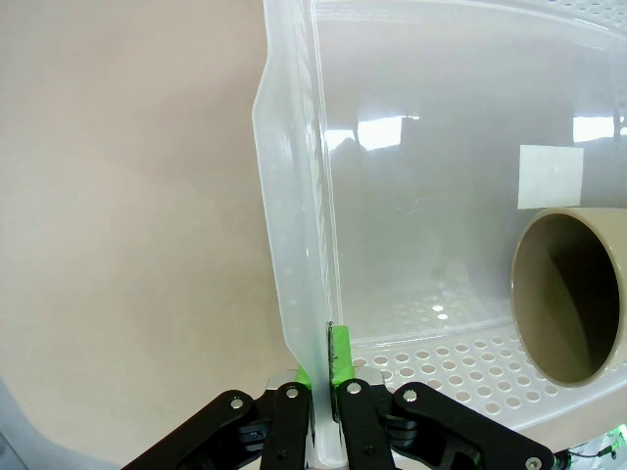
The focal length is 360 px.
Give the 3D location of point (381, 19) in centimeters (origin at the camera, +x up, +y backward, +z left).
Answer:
(10.4, -14.3, -3.2)

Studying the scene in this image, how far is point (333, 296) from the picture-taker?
186 millimetres

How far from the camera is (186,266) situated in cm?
21.7

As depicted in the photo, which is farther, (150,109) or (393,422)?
(150,109)

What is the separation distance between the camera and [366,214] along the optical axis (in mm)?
172

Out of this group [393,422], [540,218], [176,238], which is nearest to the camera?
[393,422]

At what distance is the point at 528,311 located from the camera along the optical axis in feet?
0.553

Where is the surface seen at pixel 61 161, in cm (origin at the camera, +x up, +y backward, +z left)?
(5.5, -20.0, 17.6)

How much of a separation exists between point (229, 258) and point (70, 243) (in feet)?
0.429

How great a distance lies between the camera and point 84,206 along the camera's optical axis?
210 mm

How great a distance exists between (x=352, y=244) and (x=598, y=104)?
0.557ft

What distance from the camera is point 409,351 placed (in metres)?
0.186

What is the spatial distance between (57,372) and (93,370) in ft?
0.210

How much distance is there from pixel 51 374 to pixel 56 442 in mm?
171

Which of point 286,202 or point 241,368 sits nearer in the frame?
point 286,202

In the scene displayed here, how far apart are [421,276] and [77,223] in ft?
0.756

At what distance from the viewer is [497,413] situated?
13.7cm

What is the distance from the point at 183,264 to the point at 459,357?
174 millimetres

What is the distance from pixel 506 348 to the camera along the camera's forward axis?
171mm

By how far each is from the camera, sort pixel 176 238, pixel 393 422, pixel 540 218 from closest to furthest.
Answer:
pixel 393 422, pixel 540 218, pixel 176 238

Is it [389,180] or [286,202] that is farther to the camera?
[389,180]

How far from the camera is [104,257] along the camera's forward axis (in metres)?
0.222

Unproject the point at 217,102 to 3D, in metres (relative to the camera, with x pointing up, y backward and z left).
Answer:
(0.076, -0.180, 0.052)
